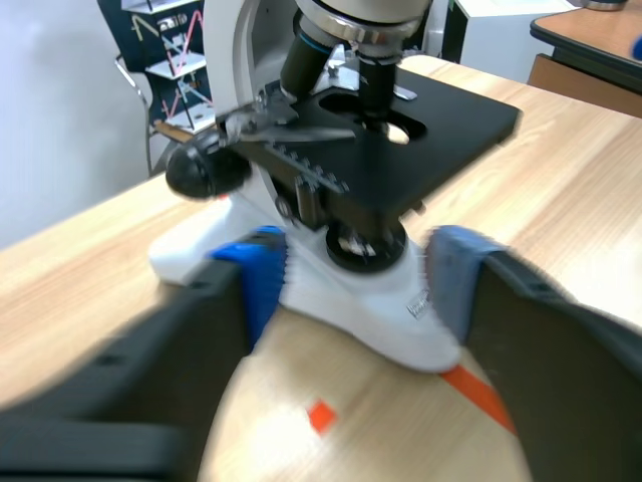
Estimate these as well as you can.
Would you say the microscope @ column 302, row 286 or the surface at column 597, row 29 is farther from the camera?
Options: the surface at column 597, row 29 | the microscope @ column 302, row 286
the surface at column 597, row 29
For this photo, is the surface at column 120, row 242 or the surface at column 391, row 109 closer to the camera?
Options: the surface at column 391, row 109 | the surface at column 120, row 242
the surface at column 391, row 109
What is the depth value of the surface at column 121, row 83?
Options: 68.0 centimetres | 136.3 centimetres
136.3 centimetres
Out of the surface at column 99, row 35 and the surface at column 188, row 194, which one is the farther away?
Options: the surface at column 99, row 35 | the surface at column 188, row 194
the surface at column 99, row 35
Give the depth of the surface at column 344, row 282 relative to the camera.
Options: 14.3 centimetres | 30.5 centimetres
30.5 centimetres
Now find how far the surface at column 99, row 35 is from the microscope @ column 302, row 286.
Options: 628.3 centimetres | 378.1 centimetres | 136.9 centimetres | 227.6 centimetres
136.9 centimetres
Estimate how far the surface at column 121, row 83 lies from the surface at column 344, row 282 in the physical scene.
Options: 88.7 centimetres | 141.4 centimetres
141.4 centimetres
